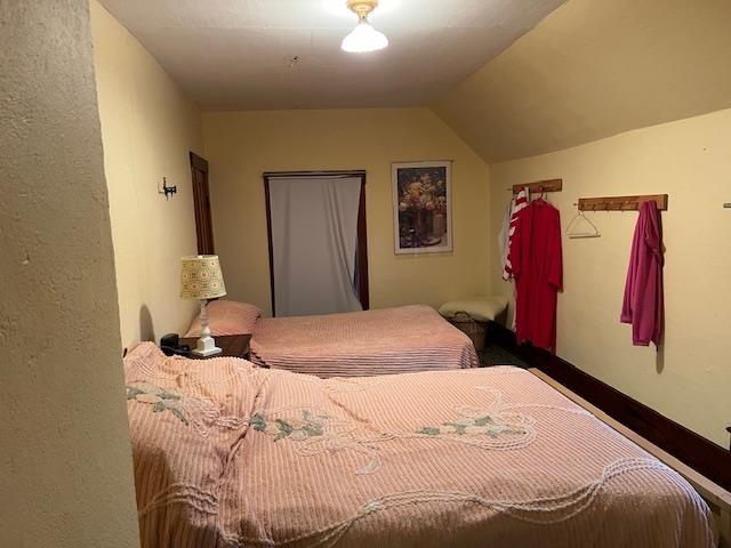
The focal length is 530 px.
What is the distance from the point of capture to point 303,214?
17.0 ft

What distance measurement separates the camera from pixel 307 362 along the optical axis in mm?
3271

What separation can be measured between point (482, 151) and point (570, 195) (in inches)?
57.4

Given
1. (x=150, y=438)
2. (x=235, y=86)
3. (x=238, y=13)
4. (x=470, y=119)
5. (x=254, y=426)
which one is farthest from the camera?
(x=470, y=119)

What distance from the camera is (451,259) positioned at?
215 inches

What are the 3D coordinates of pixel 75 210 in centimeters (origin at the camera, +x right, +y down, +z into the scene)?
(-37, -8, 68)

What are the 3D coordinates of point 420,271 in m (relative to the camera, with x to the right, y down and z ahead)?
(0.57, -0.03, 5.43)

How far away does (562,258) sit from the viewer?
4.07 meters

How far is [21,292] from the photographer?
1.82 feet

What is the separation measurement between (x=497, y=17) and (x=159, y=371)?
2368mm

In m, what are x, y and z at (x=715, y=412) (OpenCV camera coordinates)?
(1.76, 0.70, 2.65)

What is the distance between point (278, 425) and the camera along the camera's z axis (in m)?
2.04

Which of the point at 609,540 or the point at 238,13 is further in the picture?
the point at 238,13

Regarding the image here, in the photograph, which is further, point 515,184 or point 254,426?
point 515,184

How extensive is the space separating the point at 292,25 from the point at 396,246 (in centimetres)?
288

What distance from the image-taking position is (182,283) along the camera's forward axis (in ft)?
9.36

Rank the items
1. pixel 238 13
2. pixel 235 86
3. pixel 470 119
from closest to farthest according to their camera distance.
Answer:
pixel 238 13, pixel 235 86, pixel 470 119

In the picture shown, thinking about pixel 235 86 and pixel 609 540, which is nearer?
pixel 609 540

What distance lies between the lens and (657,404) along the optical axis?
310 centimetres

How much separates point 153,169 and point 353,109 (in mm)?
2551

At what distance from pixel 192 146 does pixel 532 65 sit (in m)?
2.70

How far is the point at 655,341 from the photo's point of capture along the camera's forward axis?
3031 millimetres

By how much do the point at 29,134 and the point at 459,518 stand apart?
55.6 inches
